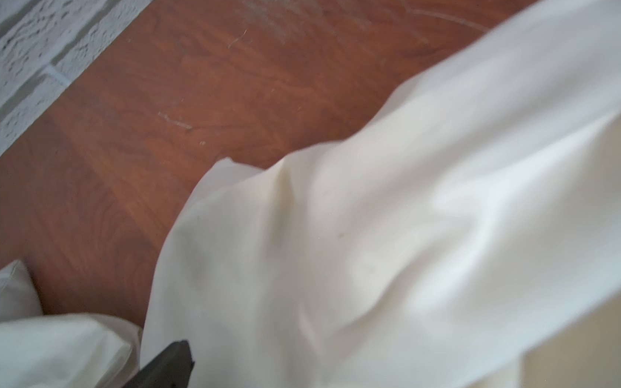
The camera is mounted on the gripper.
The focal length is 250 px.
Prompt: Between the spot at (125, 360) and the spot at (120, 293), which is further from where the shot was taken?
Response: It would be the spot at (120, 293).

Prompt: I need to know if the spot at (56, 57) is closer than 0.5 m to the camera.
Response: yes

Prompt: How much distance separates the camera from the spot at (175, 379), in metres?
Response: It's 0.08 m away.

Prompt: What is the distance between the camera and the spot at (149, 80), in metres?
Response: Somewhere near 0.30 m.

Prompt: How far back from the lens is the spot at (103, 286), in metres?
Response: Looks like 0.23 m.

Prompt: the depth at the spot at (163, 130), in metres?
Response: About 0.28 m from the camera.

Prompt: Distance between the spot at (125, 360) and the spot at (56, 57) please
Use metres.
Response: 0.37 m or so.

